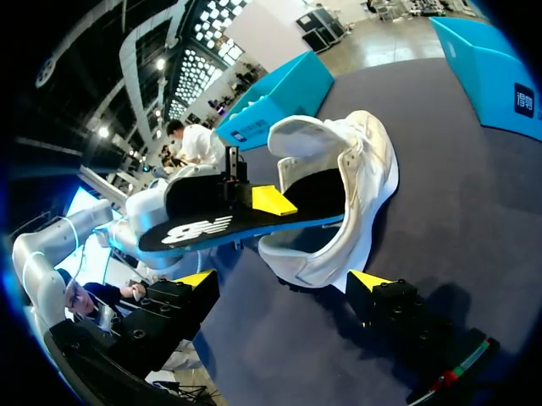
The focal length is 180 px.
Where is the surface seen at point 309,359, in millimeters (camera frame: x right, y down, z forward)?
(35, 202, 172)

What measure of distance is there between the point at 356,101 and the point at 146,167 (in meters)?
3.596

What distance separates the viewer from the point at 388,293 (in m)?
0.069

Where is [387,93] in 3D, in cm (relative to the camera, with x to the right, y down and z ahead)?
(24.1, -26.5, 29.6)

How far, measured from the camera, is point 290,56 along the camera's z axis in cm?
395.8

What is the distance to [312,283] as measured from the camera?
0.158 m

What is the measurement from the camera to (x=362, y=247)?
185mm

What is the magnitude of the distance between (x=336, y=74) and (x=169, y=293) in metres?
3.432

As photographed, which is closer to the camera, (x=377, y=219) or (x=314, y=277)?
(x=314, y=277)

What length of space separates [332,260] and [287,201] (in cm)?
6.8

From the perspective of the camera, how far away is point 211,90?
220.63 inches

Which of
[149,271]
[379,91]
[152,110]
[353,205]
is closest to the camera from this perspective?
[353,205]

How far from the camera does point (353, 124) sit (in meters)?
0.209

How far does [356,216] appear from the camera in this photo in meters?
0.156

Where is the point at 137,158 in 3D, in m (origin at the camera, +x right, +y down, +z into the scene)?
(-5.960, -2.027, 5.288)

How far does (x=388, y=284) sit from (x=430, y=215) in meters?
0.152

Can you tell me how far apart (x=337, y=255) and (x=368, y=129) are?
17.6 cm

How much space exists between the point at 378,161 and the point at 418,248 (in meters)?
0.117

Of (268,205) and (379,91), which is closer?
(268,205)

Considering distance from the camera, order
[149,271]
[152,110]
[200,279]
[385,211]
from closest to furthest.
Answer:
[200,279], [385,211], [149,271], [152,110]

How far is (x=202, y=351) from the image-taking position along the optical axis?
0.984 ft

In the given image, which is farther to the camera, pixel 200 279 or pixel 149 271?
pixel 149 271

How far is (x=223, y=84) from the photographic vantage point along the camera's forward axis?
5517mm
